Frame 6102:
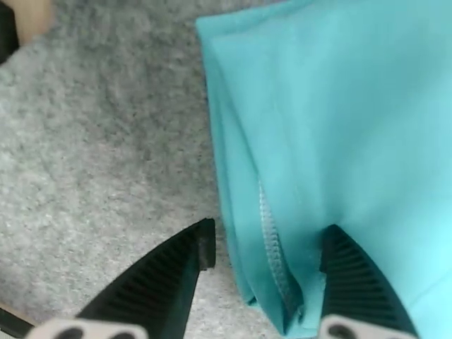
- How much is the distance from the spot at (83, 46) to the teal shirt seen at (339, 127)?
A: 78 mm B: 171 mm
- A: 78 mm
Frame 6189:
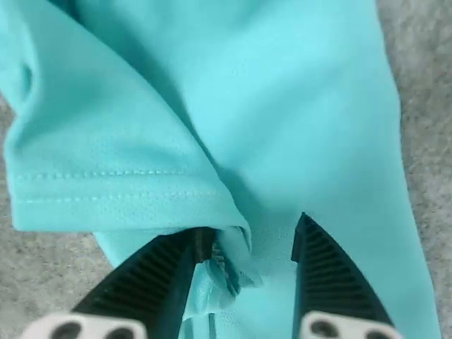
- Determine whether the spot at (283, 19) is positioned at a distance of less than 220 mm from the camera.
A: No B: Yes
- B: Yes
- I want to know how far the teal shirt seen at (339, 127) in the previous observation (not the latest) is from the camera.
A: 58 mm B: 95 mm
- B: 95 mm
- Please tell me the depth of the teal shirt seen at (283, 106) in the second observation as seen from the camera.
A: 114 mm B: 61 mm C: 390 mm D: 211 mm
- A: 114 mm
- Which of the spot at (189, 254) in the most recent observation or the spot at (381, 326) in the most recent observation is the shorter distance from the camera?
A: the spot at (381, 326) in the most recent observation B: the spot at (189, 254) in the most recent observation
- A: the spot at (381, 326) in the most recent observation
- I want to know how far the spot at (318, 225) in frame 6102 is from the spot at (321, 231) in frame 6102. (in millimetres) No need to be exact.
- 3 mm
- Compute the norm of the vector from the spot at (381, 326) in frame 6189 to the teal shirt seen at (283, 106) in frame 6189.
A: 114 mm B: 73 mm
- B: 73 mm
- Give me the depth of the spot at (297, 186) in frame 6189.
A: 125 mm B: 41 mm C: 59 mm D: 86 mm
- A: 125 mm
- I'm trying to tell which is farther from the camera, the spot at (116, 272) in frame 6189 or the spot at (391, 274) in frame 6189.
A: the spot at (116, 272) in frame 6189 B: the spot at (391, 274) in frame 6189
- B: the spot at (391, 274) in frame 6189
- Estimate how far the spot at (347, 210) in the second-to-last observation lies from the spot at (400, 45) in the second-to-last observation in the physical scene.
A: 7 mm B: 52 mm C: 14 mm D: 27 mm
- B: 52 mm
